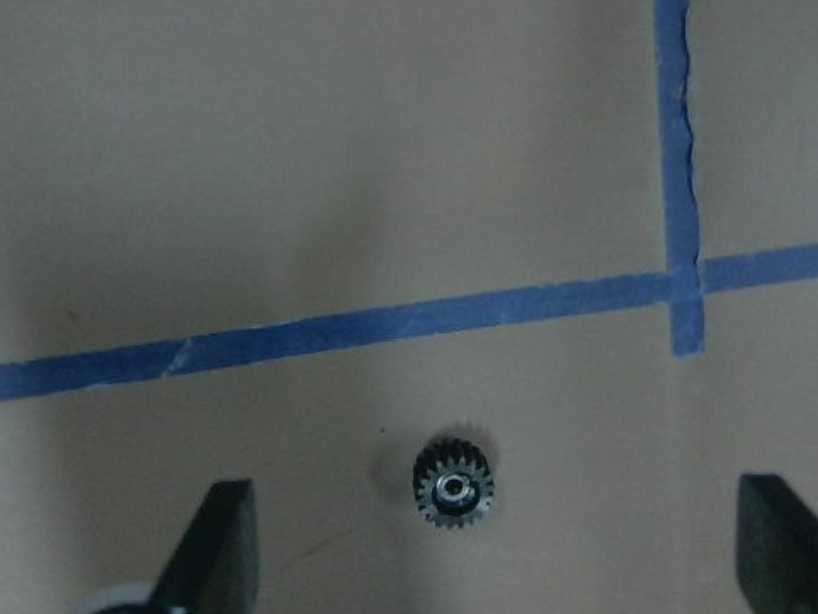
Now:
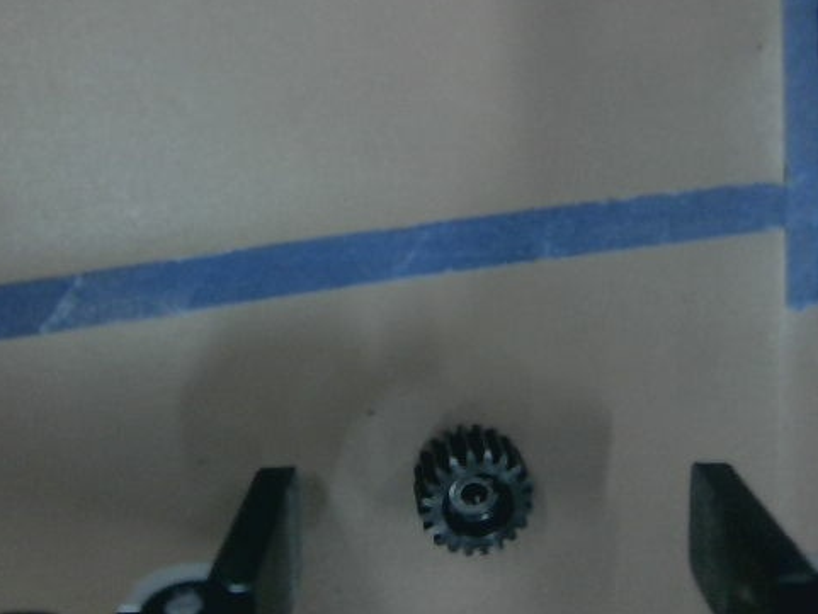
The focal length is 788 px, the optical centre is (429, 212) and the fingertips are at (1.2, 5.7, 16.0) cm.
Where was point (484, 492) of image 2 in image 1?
[460, 485]
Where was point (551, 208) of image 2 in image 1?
[505, 291]
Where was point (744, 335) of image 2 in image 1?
[642, 377]
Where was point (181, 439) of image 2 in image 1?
[254, 450]
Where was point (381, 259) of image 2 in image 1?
[390, 326]
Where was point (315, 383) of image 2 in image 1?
[345, 409]
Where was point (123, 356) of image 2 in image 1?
[217, 393]
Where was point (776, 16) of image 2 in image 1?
[655, 162]
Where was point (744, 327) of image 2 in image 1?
[641, 371]
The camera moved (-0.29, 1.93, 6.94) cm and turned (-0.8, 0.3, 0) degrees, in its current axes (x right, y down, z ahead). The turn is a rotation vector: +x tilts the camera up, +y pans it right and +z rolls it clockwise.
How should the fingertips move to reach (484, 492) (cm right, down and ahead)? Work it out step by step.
In image 1: (460, 485)
Lens distortion: small
Without the rotation = (460, 485) rotated by (0.8, -0.3, 0) degrees = (456, 473)
Parallax in x = 456 - 484 = -28 px
Pixels from centre = 456 - 429 = 27 px
Depth = (focal length * move right - pixels from centre * move ahead) / parallax = (788 * (-0.29) - 27 * 6.94) / (-28) = (-228.52 - 187.38) / (-28) = -415.9 / (-28) = 14.9 cm
Right of the camera = (x - centre x) * depth / focal length = (484 - 429) * 14.9 / 788 = 1.0 cm
Down from the camera = (y - centre y) * depth / focal length = (492 - 212) * 14.9 / 788 = 5.3 cm
Offset = (right, down, depth) - fingertips = (1.0, 5.3, 14.9) - (1.2, 5.7, 16.0) = (-0.2, -0.4, -1.1) cm
Between the fingers? yes
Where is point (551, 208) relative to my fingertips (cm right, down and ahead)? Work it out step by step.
In image 1: (505, 291)
Lens distortion: small
Without the rotation = (505, 291) rotated by (0.8, -0.3, 0) degrees = (501, 280)
Parallax in y = 280 - 208 = 72 px
Pixels from centre = 280 - 212 = 68 px
Depth = (focal length * move down - pixels from centre * move ahead) / parallax = (788 * 1.93 - 68 * 6.94) / 72 = (1520.84 - 471.92) / 72 = 1048.92 / 72 = 14.6 cm
Right of the camera = (x - centre x) * depth / focal length = (551 - 429) * 14.6 / 788 = 2.3 cm
Down from the camera = (y - centre y) * depth / focal length = (208 - 212) * 14.6 / 788 = -0.1 cm
Offset = (right, down, depth) - fingertips = (2.3, -0.1, 14.6) - (1.2, 5.7, 16.0) = (1.1, -5.8, -1.4) cm
Between the fingers? no
